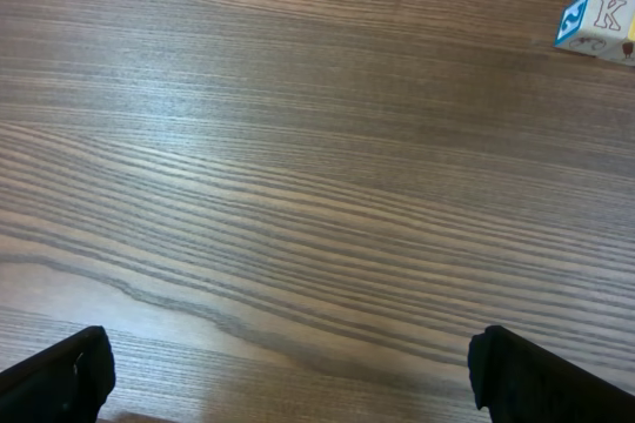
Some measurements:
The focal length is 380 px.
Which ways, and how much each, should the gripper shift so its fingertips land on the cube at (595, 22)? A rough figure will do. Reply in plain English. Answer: 8 in right, 3 in up and 8 in forward to reach the cube at (595, 22).
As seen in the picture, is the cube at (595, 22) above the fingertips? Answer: Yes.
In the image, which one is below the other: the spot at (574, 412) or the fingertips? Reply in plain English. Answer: In the image, the spot at (574, 412) is below the fingertips.
